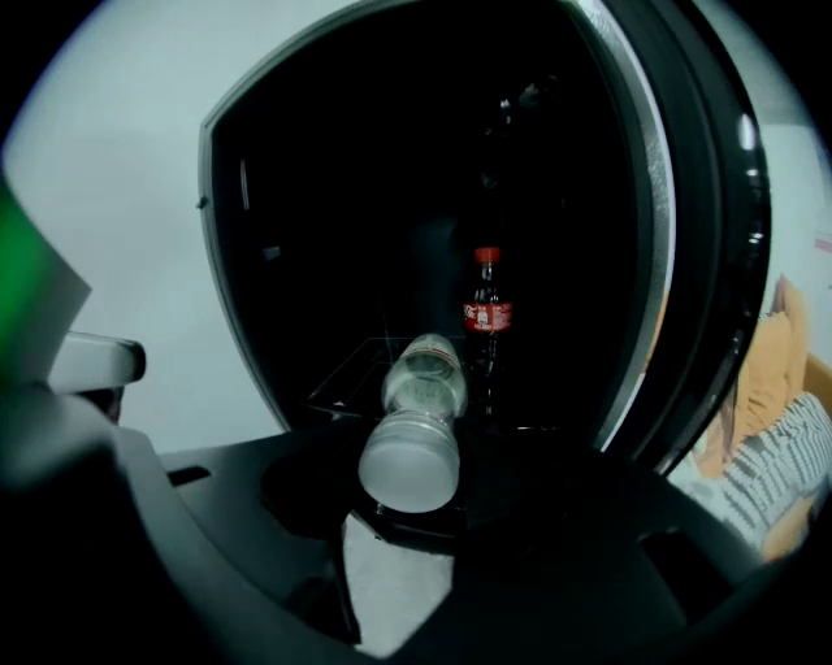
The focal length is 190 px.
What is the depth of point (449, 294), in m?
0.39
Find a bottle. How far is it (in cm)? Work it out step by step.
Position in the image: (486, 311)
Edge pixels: (466, 331), (510, 331)
Apparent size = 510 - 466 = 44 px
True size ≈ 5.1 cm
Distance from the camera = focal length * true size / apparent size = 190 * 5.1 / 44 = 22.0 cm
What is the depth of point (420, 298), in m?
0.41
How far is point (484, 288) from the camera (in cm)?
20.9
